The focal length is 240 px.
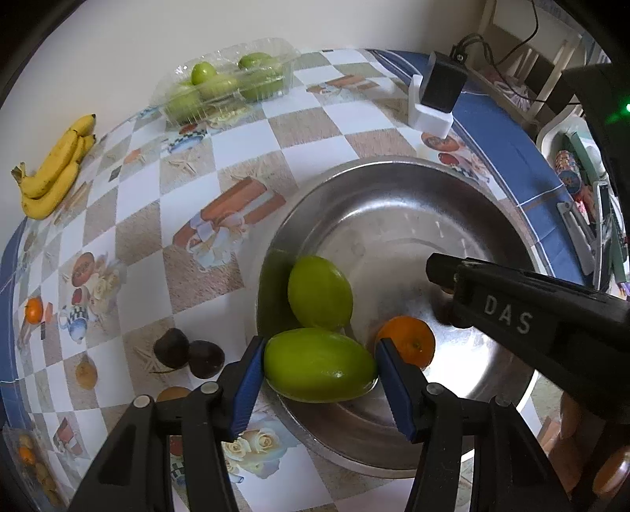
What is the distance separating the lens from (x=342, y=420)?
0.467 feet

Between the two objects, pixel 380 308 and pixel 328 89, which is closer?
pixel 380 308

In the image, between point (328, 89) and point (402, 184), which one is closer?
point (402, 184)

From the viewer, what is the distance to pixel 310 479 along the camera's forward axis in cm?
13.4

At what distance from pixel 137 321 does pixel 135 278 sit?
0.134 feet

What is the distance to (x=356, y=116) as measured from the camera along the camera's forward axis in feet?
0.760

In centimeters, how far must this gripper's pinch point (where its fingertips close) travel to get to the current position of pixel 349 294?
3.5

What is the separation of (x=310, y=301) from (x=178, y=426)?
100 mm

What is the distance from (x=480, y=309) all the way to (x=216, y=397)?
88 mm

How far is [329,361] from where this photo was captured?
3.99 inches

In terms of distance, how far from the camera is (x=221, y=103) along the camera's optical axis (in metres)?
0.225

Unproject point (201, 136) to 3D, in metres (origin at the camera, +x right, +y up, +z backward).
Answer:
(-0.138, 0.164, -0.223)

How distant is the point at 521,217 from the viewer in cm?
19.7

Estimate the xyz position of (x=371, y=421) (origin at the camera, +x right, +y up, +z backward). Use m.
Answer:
(0.037, -0.103, -0.148)

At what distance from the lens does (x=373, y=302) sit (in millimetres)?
172

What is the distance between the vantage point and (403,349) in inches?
5.20

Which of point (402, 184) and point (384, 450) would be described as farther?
point (402, 184)

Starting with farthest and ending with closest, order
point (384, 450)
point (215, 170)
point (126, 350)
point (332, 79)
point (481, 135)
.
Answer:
point (332, 79) → point (481, 135) → point (215, 170) → point (126, 350) → point (384, 450)

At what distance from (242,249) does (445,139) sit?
26.2cm

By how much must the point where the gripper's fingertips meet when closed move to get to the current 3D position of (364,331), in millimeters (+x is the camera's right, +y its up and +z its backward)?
(32, -4, -36)

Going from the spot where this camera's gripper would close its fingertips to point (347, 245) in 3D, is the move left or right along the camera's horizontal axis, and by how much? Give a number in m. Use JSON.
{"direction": "right", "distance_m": 0.022}

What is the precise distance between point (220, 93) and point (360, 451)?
362 millimetres

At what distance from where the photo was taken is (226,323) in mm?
168

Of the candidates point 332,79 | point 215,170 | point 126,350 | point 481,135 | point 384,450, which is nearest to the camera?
point 384,450

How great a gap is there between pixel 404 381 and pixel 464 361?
0.391 ft

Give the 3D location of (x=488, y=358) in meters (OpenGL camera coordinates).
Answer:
(0.143, -0.068, -0.159)

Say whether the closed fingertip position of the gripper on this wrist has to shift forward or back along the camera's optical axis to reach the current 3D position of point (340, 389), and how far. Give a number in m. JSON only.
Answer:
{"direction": "back", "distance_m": 0.030}
